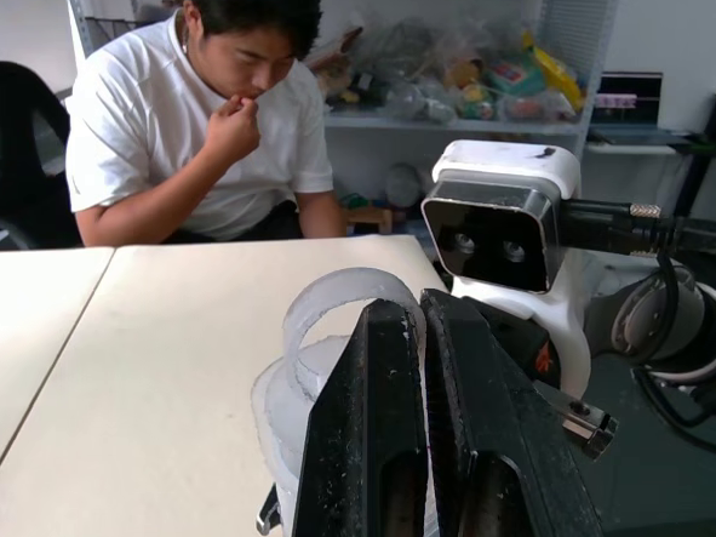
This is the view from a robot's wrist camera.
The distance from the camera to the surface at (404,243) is 0.65 m.
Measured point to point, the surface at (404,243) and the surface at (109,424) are 0.41 m apart.
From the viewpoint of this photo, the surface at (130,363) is 0.41 m away.
